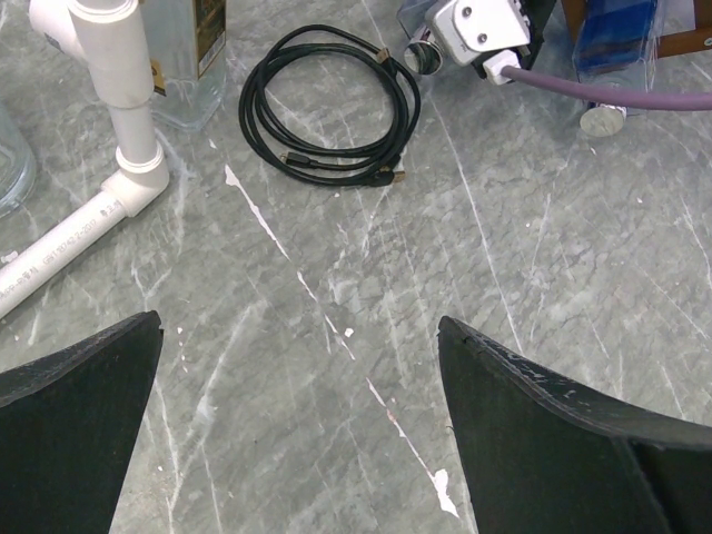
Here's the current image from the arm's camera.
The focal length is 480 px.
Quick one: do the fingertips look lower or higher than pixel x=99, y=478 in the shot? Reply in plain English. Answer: In the shot, the fingertips appear higher than pixel x=99, y=478.
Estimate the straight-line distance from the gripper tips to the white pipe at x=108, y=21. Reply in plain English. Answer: The straight-line distance between the gripper tips and the white pipe at x=108, y=21 is 18.7 centimetres.
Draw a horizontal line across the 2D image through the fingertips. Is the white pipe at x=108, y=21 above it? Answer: Yes.
